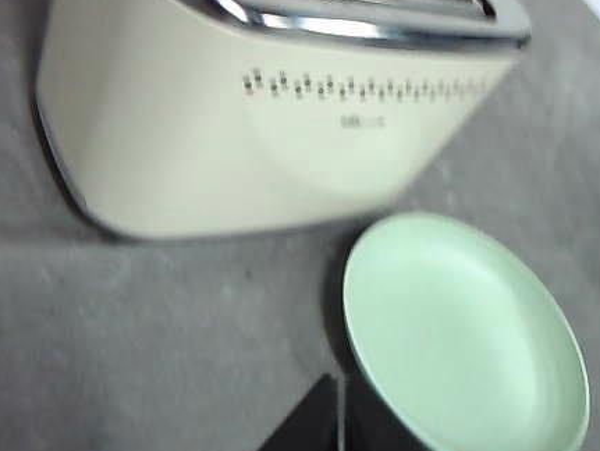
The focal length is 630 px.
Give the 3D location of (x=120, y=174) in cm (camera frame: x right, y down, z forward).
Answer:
(-9.3, -2.6, 33.7)

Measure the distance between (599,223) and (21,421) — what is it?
57.2cm

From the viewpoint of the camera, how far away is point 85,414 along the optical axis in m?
0.320

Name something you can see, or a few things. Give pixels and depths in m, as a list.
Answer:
- toaster (263, 113): 0.309 m
- plate (464, 343): 0.455 m

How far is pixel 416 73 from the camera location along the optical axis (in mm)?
335

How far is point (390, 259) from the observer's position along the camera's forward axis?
472 millimetres

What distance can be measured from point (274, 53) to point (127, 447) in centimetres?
20.3

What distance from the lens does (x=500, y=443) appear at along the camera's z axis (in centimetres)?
40.4

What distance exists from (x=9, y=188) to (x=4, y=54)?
115mm

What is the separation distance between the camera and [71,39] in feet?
1.112

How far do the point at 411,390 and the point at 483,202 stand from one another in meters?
0.243

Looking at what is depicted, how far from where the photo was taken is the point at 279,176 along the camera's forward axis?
365 mm

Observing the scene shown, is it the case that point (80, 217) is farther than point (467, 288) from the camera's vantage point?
No

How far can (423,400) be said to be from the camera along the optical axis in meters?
0.404

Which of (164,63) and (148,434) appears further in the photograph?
(148,434)

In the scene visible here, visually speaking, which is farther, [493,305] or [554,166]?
[554,166]

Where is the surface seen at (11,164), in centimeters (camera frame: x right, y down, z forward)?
(-17.1, -3.6, 39.1)

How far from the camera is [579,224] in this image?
63.2cm
